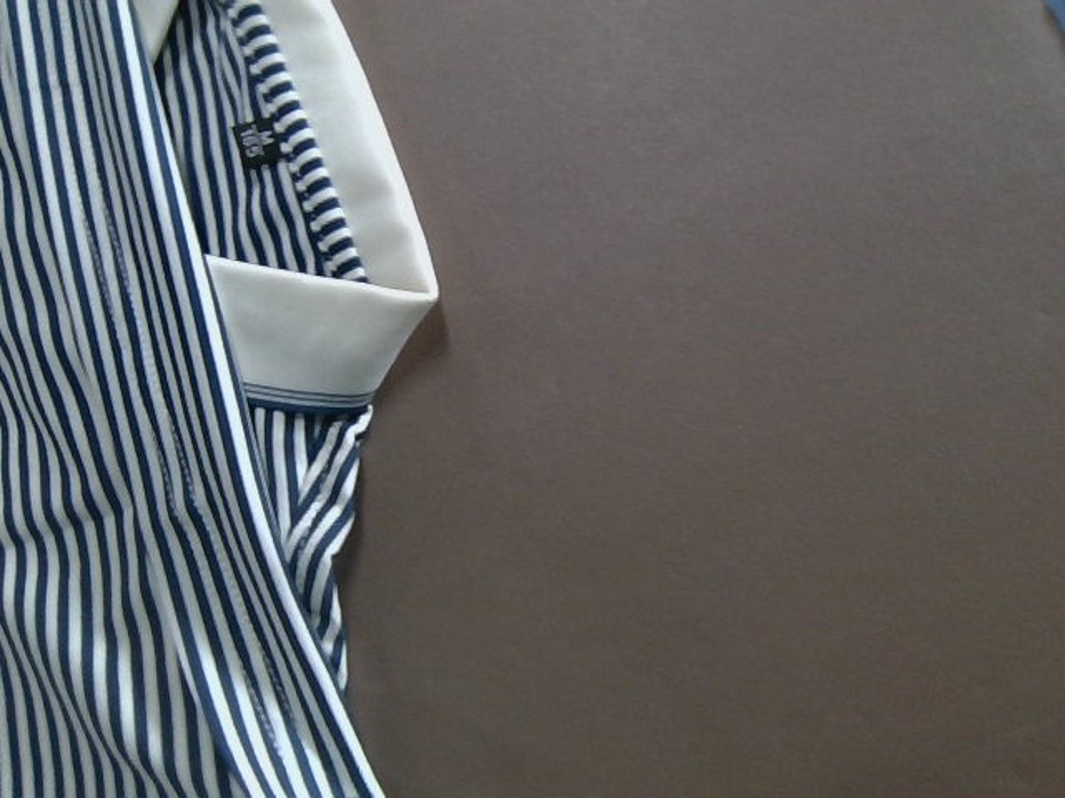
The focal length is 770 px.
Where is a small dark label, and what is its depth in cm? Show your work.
Location: (257, 142)
Opposite edges: (251, 122), (263, 164)
Apparent span = √((263 − 251)² + (164 − 122)²) = 44 px
Real span ≈ 1.4 cm
Depth = focal length × real span ÷ apparent span = 770 × 1.4 ÷ 44 = 24.5 cm
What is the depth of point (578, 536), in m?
0.213
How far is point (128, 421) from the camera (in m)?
0.225
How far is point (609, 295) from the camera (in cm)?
22.2
